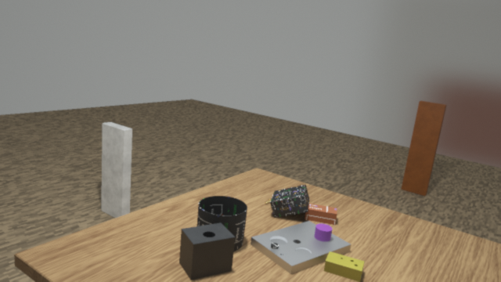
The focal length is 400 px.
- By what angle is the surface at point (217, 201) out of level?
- 90°
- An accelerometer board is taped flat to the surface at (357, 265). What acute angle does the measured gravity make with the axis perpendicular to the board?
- 3°
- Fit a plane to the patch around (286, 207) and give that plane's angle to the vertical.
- 0°
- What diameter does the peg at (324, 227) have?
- 40 millimeters
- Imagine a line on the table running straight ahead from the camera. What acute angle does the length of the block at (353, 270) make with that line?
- 69°
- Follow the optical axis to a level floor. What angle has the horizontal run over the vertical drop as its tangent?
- 76°
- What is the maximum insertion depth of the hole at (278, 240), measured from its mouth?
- 7 millimeters
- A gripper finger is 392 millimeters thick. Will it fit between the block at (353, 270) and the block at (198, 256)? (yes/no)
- no
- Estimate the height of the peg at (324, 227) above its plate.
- 27 millimeters
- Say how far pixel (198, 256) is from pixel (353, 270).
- 328 millimeters
